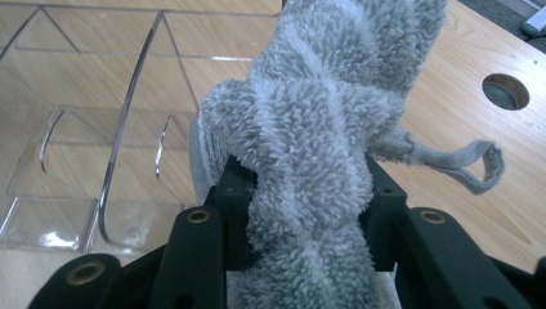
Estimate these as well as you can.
The distance from the camera to the spot at (130,34) is three hundred thirty-four millimetres.
The distance from the camera to the spot at (372,227) is seventy-eight millimetres.
The distance from the camera to the spot at (335,231) is seventy-seven millimetres.
The distance from the camera to the spot at (290,98) is eighty-three millimetres.
The distance from the camera to the spot at (26,72) is three hundred ten millimetres.
The distance from the camera to the spot at (336,99) is eighty-four millimetres.
